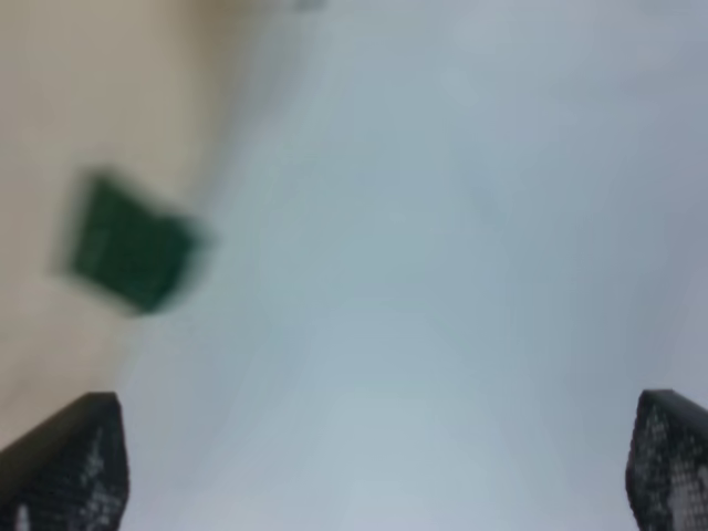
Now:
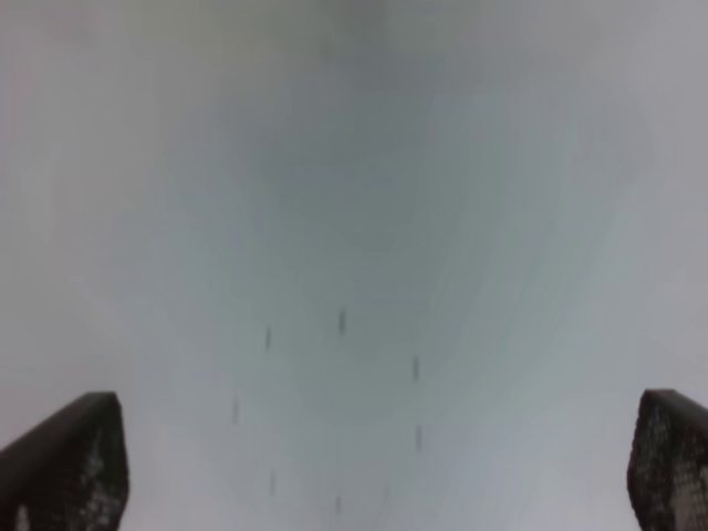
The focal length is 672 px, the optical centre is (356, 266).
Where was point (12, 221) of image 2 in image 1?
[560, 347]
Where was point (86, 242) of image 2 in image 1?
[620, 391]
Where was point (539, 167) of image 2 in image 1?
out of view
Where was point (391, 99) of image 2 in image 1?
out of view
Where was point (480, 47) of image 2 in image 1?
out of view
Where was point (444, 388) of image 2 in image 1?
out of view
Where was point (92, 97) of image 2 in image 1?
[685, 264]
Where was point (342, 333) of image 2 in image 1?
out of view
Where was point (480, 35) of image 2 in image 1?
out of view
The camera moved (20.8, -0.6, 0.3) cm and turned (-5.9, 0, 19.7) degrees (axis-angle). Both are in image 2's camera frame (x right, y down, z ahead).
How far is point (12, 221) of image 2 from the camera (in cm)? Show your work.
Same point in image 1: (560, 347)
Lens distortion: small
Corrected for the turn = (560, 347) rotated by (5.9, 0, -19.7) degrees = (563, 206)
Shift in x = 563 − 12 = 551 px
Pixels from centre = 563 − 356 = 207 px
Depth = (focal length × move right − pixels from centre × move ahead) / shift = (672 × 20.8 − 207 × 0.3) / 551 = (13977.6 − 62.1) / 551 = 13915.5 / 551 = 25.3 cm
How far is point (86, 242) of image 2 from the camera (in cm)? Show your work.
Same point in image 1: (620, 391)
Lens distortion: small
Corrected for the turn = (620, 391) rotated by (5.9, 0, -19.7) degrees = (633, 227)
Shift in x = 633 − 86 = 547 px
Pixels from centre = 633 − 356 = 277 px
Depth = (focal length × move right − pixels from centre × move ahead) / shift = (672 × 20.8 − 277 × 0.3) / 547 = (13977.6 − 83.1) / 547 = 13894.5 / 547 = 25.4 cm
